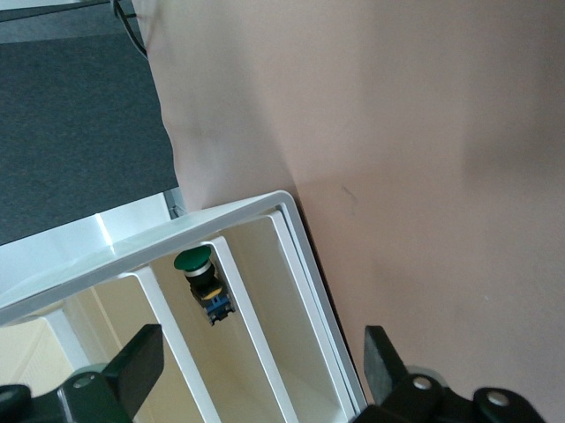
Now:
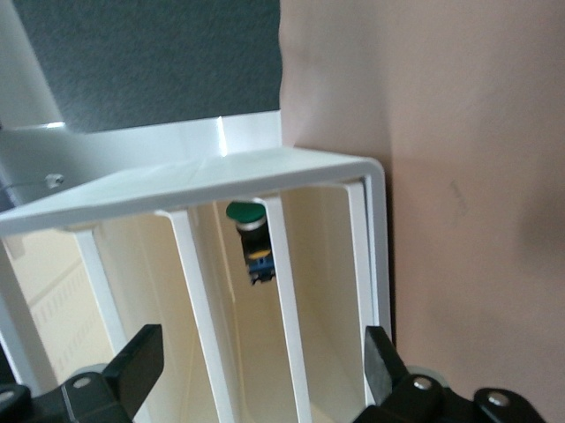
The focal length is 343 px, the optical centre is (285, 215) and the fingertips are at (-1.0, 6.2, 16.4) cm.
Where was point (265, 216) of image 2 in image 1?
[212, 256]
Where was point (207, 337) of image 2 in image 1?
[191, 376]
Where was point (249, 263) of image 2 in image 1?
[205, 306]
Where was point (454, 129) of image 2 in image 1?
[332, 152]
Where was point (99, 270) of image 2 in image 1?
[75, 346]
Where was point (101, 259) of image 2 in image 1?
[76, 334]
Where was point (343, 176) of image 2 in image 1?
[265, 208]
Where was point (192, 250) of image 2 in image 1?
[162, 299]
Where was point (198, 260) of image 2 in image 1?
[168, 306]
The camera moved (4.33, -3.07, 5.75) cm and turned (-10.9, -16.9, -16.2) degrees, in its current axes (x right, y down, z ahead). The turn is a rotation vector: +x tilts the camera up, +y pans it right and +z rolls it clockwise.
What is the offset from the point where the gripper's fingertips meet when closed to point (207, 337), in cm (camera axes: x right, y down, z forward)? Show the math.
In image 1: (191, 376)
Lens distortion: small
With the camera's turn undone = (191, 376) rotated by (10.9, 16.9, 16.2) degrees = (268, 282)
Disparity in x = 268 - 207 = 61 px
Pixels from centre = 268 - 285 = -17 px
Depth = (focal length · move right - pixels from centre · move ahead) / disparity = (343 · 4.33 - (-17) · 5.75) / 61 = (1485.19 - (-97.75)) / 61 = 1582.94 / 61 = 25.9 cm
Right of the camera = (x - centre x) · depth / focal length = (207 - 285) · 25.9 / 343 = -5.9 cm
Down from the camera = (y - centre y) · depth / focal length = (337 - 215) · 25.9 / 343 = 9.2 cm
From the fingertips = (right, down, depth) - fingertips = (-5.9, 9.2, 25.9) - (-1.0, 6.2, 16.4) = (-4.9, 3.0, 9.5) cm
Would closing now pinch that exact spot? no
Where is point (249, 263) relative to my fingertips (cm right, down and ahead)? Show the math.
In image 1: (205, 306)
Lens distortion: small
With the camera's turn undone = (205, 306) rotated by (10.9, 16.9, 16.2) degrees = (295, 227)
Disparity in x = 295 - 249 = 46 px
Pixels from centre = 295 - 285 = 10 px
Depth = (focal length · move right - pixels from centre · move ahead) / disparity = (343 · 4.33 - 10 · 5.75) / 46 = (1485.19 - 57.5) / 46 = 1427.69 / 46 = 31.0 cm
Right of the camera = (x - centre x) · depth / focal length = (249 - 285) · 31.0 / 343 = -3.3 cm
Down from the camera = (y - centre y) · depth / focal length = (263 - 215) · 31.0 / 343 = 4.3 cm
From the fingertips = (right, down, depth) - fingertips = (-3.3, 4.3, 31.0) - (-1.0, 6.2, 16.4) = (-2.3, -1.9, 14.6) cm
Would closing now pinch that exact spot? no
